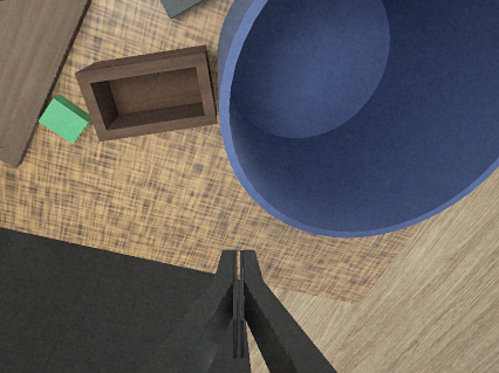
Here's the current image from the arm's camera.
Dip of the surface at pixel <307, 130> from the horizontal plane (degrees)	2
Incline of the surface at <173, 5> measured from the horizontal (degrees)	0
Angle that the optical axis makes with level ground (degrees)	59
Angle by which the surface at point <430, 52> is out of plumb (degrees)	1
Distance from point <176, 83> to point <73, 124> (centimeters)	8.6
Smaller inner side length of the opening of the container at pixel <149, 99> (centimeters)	3.2
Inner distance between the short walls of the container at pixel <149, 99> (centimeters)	6.8
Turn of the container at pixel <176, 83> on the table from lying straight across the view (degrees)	6
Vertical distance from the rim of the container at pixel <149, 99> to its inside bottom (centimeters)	3.5
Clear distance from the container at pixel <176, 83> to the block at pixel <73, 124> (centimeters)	1.6
